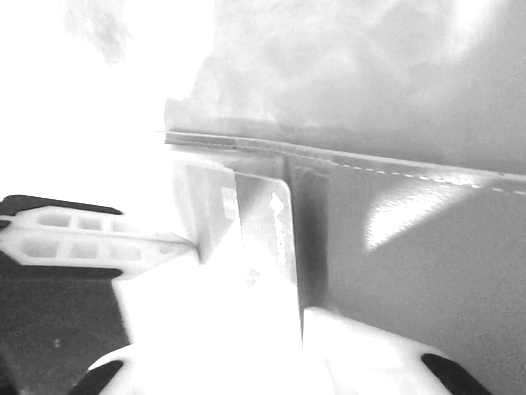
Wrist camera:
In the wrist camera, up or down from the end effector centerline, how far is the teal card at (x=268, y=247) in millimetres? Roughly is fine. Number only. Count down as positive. -18
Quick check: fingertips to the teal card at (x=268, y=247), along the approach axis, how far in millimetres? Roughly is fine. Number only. 13
